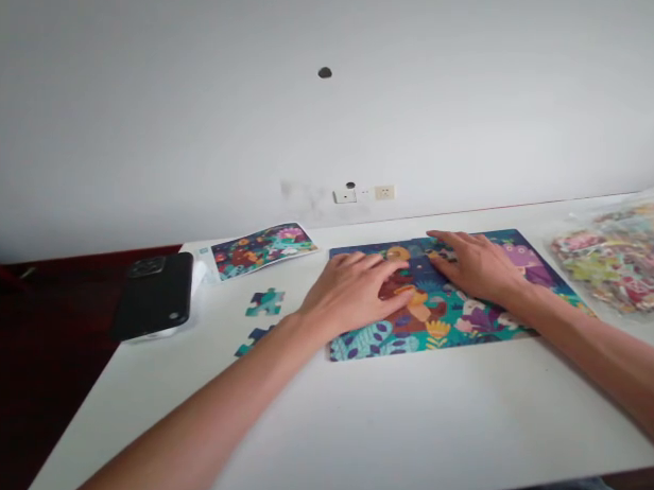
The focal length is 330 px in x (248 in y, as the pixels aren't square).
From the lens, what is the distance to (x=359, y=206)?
145.9 centimetres

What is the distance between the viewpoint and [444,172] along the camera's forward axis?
129.2 cm

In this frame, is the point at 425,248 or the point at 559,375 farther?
the point at 425,248

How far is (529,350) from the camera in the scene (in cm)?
33.0

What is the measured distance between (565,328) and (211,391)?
33.0 centimetres

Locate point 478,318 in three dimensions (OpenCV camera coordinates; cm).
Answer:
(18.1, 11.6, 37.5)

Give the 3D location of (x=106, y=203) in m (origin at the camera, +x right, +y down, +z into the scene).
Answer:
(-0.919, -0.244, 1.569)

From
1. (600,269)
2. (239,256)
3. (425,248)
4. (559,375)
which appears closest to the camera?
(559,375)

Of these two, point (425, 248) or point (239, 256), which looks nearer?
point (425, 248)

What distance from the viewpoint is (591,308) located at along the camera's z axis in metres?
0.353

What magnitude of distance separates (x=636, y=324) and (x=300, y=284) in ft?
1.361

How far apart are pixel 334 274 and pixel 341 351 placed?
0.113 metres

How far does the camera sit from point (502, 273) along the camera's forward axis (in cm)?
36.4

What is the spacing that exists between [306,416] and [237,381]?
8.6 centimetres

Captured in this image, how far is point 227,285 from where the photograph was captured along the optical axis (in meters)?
0.518

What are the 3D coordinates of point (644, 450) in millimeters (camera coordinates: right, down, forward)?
(257, 221, 242)

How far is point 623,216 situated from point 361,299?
1.420 feet

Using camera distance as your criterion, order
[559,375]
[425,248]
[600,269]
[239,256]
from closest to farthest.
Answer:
[559,375] → [600,269] → [425,248] → [239,256]

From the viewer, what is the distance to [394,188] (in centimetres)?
137.6

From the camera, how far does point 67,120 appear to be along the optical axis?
52.83 inches

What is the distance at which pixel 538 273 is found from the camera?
41.7cm

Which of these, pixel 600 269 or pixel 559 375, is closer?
pixel 559 375

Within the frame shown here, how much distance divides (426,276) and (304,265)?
18.6 cm
